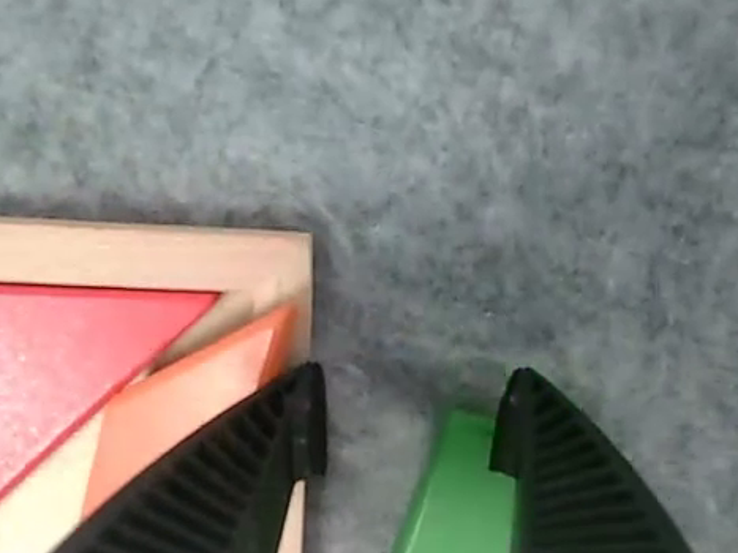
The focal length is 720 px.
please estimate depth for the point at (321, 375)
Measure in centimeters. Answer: 13.3 centimeters
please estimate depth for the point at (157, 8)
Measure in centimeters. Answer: 12.8 centimeters
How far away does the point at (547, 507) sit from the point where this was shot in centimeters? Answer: 9.5 centimeters
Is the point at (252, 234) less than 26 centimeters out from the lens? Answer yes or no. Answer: yes
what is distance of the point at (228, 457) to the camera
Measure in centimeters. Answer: 10.3 centimeters
